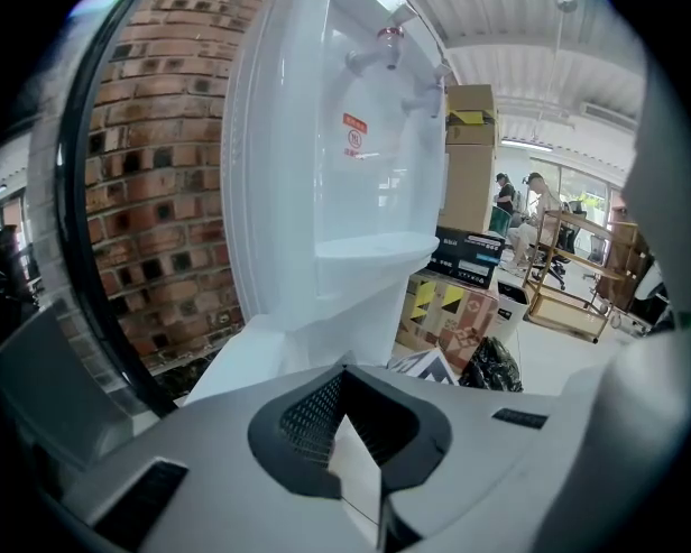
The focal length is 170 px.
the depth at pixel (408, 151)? 0.232m
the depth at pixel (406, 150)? 0.229m
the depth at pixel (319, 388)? 0.074m
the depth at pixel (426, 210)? 0.276m
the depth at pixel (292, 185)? 0.091m
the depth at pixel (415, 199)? 0.275m
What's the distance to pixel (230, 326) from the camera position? 0.419m
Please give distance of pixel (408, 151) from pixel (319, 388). 0.327m
